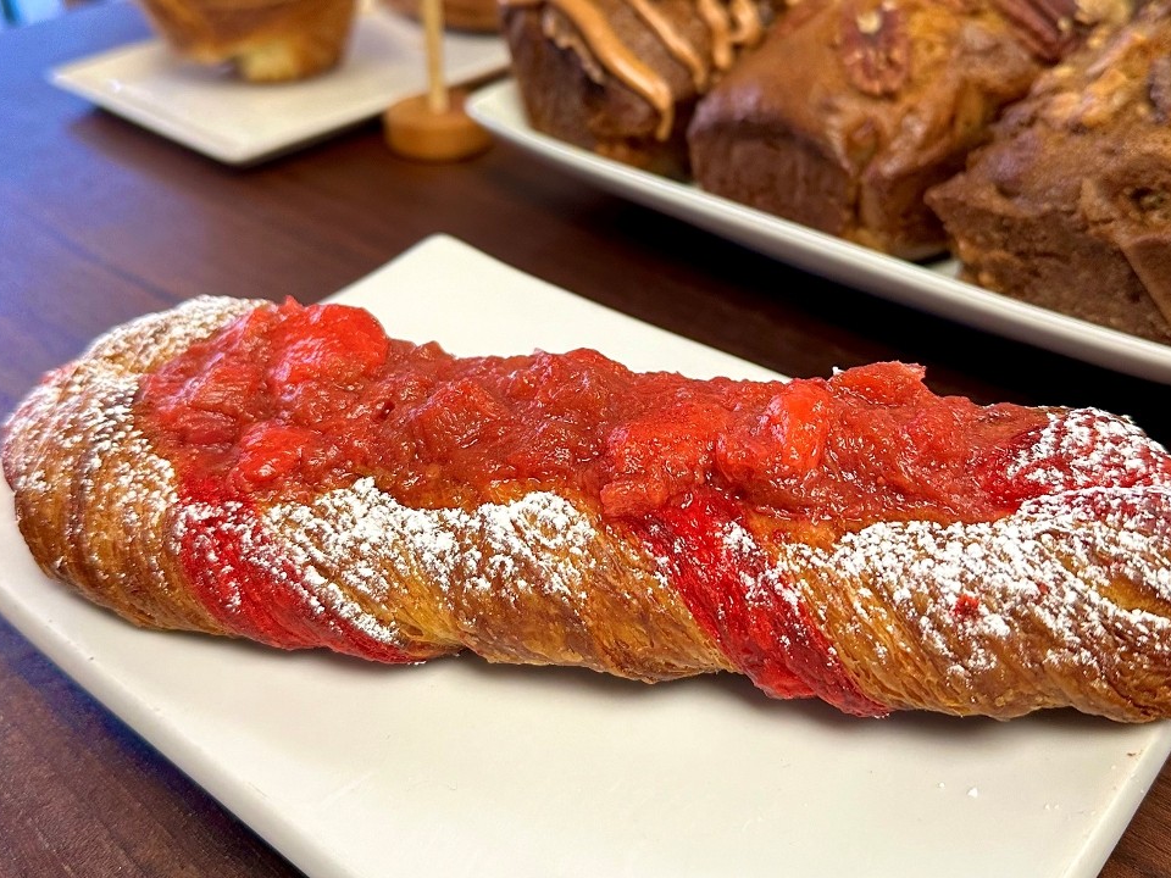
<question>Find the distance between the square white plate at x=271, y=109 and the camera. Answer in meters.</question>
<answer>~0.542 meters</answer>
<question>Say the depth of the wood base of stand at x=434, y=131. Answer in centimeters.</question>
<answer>~51.5 centimeters</answer>
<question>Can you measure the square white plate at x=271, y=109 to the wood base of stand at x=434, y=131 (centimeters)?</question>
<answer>~6.7 centimeters</answer>
